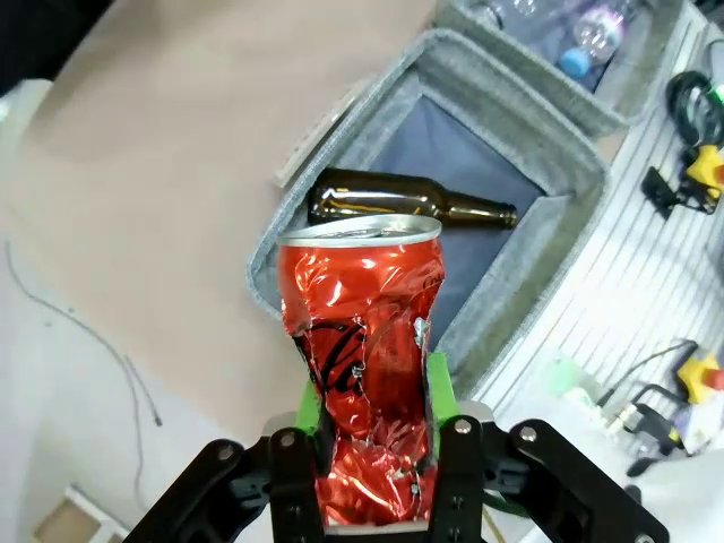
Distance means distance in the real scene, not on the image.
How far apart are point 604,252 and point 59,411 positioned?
1.66m

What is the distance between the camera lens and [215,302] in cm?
39.1

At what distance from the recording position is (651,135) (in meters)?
0.55

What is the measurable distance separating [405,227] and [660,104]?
72.6 cm

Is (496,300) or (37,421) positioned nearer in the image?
(496,300)

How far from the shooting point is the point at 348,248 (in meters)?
0.12

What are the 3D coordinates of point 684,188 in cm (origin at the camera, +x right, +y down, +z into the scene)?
(56.9, -15.8, 55.4)

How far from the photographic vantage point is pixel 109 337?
0.39 m

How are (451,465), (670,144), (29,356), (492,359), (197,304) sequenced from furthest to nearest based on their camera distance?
(29,356), (670,144), (197,304), (492,359), (451,465)

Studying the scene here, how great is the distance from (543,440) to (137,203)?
415 mm

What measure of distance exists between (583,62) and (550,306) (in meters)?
0.34

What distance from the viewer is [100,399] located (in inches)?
44.84

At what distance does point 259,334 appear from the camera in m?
0.40

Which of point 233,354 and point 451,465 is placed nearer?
point 451,465

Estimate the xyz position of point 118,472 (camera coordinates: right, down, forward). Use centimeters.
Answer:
(-86.8, 69.0, 115.8)

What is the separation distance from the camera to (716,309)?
22.82 inches

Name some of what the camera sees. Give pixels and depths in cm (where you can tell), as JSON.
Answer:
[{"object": "brown bottle", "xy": [407, 206]}, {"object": "crushed red can", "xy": [362, 299], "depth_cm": 11.8}]

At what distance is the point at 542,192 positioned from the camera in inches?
15.79
